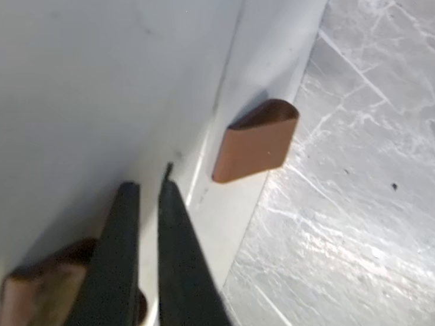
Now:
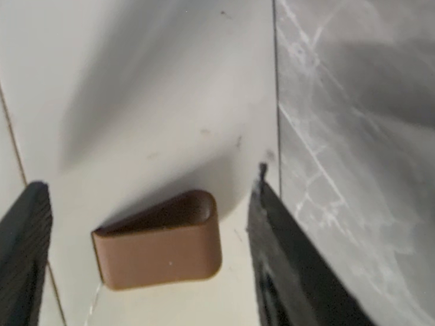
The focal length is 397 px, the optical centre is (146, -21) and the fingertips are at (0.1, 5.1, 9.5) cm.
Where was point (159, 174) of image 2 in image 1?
[264, 82]
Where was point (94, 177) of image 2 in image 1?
[245, 76]
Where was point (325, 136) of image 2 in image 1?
[381, 56]
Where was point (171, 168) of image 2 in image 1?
[269, 77]
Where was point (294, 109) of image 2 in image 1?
[348, 42]
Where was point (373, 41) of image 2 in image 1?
out of view
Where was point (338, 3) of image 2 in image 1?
out of view
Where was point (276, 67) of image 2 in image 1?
[326, 13]
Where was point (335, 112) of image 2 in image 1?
[400, 37]
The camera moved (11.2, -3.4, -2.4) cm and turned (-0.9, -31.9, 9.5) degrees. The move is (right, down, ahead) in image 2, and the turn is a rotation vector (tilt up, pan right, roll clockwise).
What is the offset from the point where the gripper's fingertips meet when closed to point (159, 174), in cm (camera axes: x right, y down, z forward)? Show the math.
Same point in image 1: (264, 82)
Lens distortion: small
Without the rotation = (264, 82) rotated by (0.9, 31.9, -9.5) degrees = (618, 67)
Shift in x = 618 - 159 = 459 px
Pixels from centre = 618 - 146 = 472 px
Depth = (focal length × move right - pixels from centre × move ahead) / shift = (397 × 11.2 - 472 × (-2.4)) / 459 = (4446.4 - (-1132.8)) / 459 = 5579.2 / 459 = 12.2 cm
Right of the camera ≈ 0.4 cm
Down from the camera ≈ 5.6 cm
From the fingertips = (right, down, depth) - fingertips = (0.4, 5.6, 12.2) - (0.1, 5.1, 9.5) = (0.3, 0.5, 2.7) cm
Would the fingertips close on that exact spot? no
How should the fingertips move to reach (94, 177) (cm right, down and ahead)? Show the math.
Same point in image 1: (245, 76)
Lens distortion: small
Without the rotation = (245, 76) rotated by (0.9, 31.9, -9.5) degrees = (578, 59)
Shift in x = 578 - 94 = 484 px
Pixels from centre = 578 - 146 = 432 px
Depth = (focal length × move right - pixels from centre × move ahead) / shift = (397 × 11.2 - 432 × (-2.4)) / 484 = (4446.4 - (-1036.8)) / 484 = 5483.2 / 484 = 11.3 cm
Right of the camera ≈ -1.5 cm
Down from the camera ≈ 5.3 cm
From the fingertips = (right, down, depth) - fingertips = (-1.5, 5.3, 11.3) - (0.1, 5.1, 9.5) = (-1.6, 0.2, 1.8) cm
Would the fingertips close on that exact spot? maybe
